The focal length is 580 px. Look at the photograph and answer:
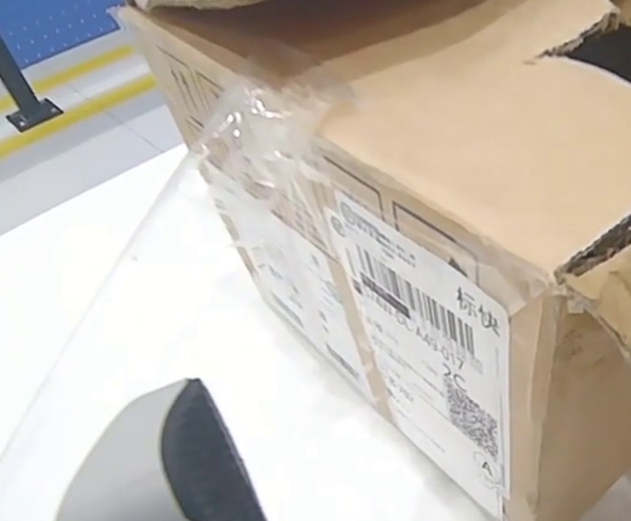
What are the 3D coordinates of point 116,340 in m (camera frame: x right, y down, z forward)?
(-0.116, 0.049, 0.382)

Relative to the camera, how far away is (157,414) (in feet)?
0.328

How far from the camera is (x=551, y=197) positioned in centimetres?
13.6

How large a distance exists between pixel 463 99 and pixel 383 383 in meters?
0.128

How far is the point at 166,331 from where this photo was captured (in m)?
0.378

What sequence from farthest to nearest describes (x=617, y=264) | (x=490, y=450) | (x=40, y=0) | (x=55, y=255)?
(x=40, y=0)
(x=55, y=255)
(x=490, y=450)
(x=617, y=264)

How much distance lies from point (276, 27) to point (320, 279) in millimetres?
90

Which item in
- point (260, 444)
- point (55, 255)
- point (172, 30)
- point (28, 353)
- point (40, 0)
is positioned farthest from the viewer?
point (40, 0)

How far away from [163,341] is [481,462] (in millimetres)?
226

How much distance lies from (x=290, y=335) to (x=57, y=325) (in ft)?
0.499

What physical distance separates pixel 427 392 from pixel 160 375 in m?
0.191

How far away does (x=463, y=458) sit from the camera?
0.216 meters

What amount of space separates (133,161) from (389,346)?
1.722m

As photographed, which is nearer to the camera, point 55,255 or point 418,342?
point 418,342

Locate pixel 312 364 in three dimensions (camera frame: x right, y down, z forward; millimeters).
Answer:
(-3, 57, 330)

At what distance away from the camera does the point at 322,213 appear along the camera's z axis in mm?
208

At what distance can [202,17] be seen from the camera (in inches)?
9.85

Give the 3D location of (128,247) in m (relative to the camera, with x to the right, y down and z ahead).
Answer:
(-0.123, -0.006, 0.446)

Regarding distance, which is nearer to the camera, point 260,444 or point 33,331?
point 260,444

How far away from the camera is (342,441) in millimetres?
289

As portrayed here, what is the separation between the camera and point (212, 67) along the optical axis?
0.737 feet

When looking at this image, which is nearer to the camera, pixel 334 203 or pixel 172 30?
pixel 334 203

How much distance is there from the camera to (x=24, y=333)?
40.7cm
